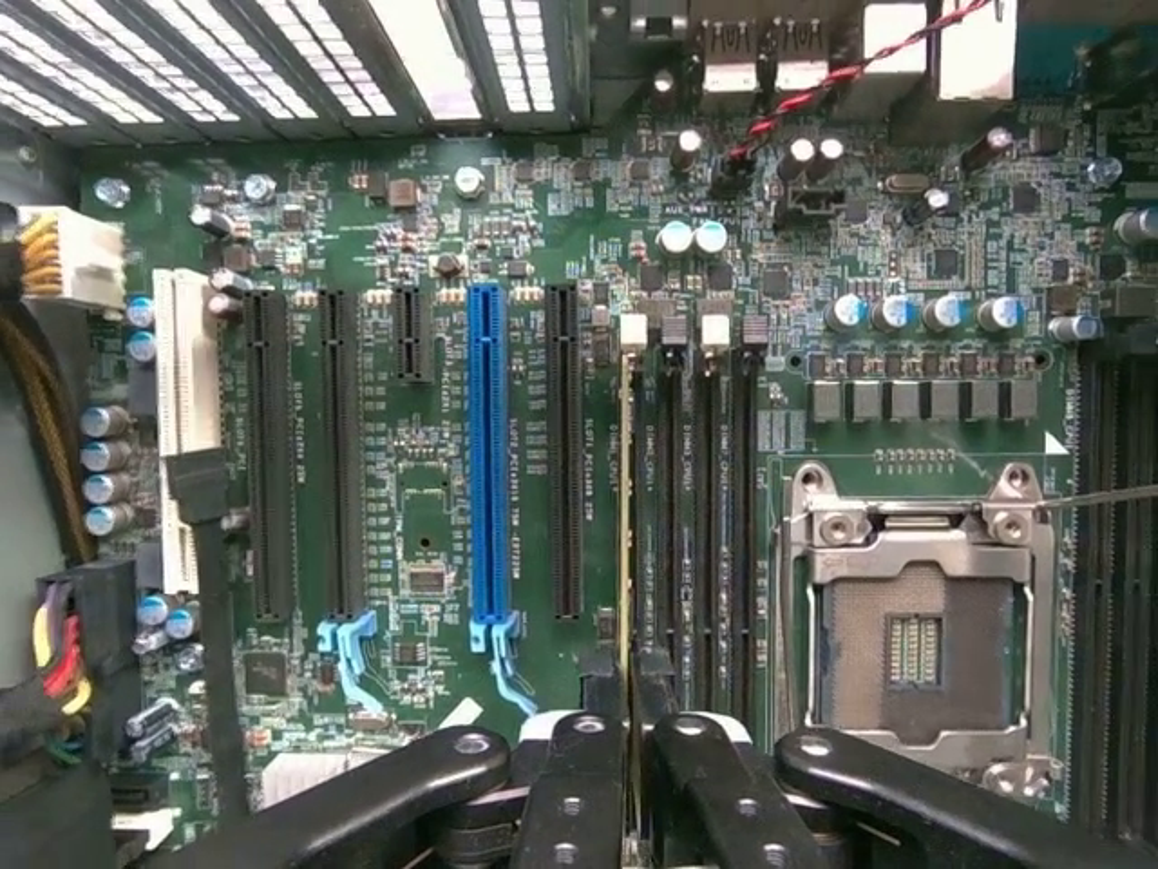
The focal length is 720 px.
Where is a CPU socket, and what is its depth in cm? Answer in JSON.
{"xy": [912, 623], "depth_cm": 19.2}
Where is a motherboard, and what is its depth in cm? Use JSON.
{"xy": [435, 507], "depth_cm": 19.7}
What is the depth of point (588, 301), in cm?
19.3
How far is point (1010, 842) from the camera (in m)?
0.077
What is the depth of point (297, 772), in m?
0.196
